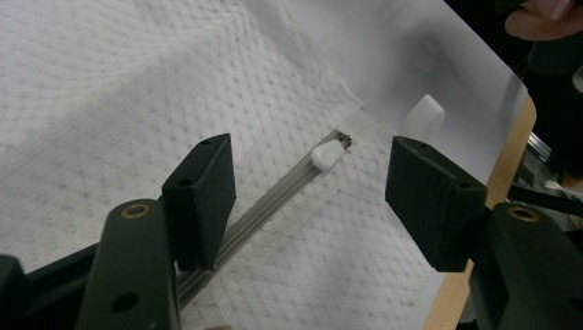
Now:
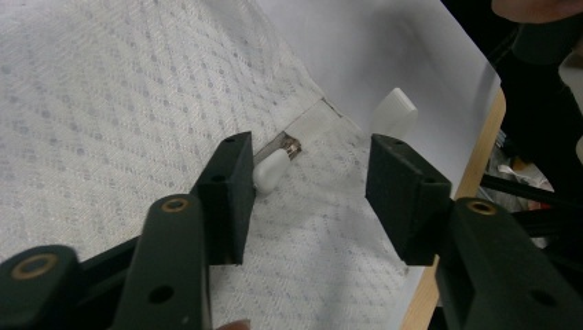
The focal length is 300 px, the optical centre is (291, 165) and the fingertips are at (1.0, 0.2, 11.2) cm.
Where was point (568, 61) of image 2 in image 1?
[581, 71]
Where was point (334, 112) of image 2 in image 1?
[372, 119]
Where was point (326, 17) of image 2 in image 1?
[363, 42]
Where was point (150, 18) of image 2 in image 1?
[234, 51]
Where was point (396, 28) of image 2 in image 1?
[423, 48]
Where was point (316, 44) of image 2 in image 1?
[356, 64]
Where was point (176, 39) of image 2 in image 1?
[250, 65]
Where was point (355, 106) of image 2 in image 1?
[389, 114]
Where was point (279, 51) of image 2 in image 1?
[326, 71]
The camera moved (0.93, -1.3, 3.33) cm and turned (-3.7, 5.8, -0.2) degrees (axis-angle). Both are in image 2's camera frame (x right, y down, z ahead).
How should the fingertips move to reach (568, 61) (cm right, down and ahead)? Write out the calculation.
Same point in image 1: (581, 71)
Lens distortion: small
Corrected for the turn = (581, 71) rotated by (3.7, -5.8, 0.2) degrees = (533, 59)
Shift in x = 533 - 568 = -35 px
Pixels from centre = 533 - 291 = 242 px
Depth = (focal length * move right - pixels from centre * move ahead) / shift = (300 * 0.93 - 242 * 3.33) / (-35) = (279 - 805.86) / (-35) = -526.86 / (-35) = 15.1 cm
Right of the camera ~ 14.1 cm
Down from the camera ~ -5.3 cm
From the fingertips = (right, down, depth) - fingertips = (14.1, -5.3, 15.1) - (1.0, 0.2, 11.2) = (13.1, -5.5, 3.9) cm
Would closing now pinch that exact spot? no
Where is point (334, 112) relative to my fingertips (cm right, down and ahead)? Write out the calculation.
Same point in image 1: (372, 119)
Lens distortion: small
Corrected for the turn = (372, 119) rotated by (3.7, -5.8, 0.2) degrees = (341, 100)
Shift in y = 100 - 112 = -12 px
Pixels from centre = 100 - 165 = -65 px
Depth = (focal length * move down - pixels from centre * move ahead) / shift = (300 * (-1.3) - (-65) * 3.33) / (-12) = (-390 - (-216.45)) / (-12) = -173.55 / (-12) = 14.5 cm
Right of the camera = (x - centre x) * depth / focal length = (334 - 291) * 14.5 / 300 = 2.1 cm
Down from the camera = (y - centre y) * depth / focal length = (112 - 165) * 14.5 / 300 = -2.6 cm
From the fingertips = (right, down, depth) - fingertips = (2.1, -2.6, 14.5) - (1.0, 0.2, 11.2) = (1.1, -2.8, 3.3) cm
Would closing now pinch that exact spot? no
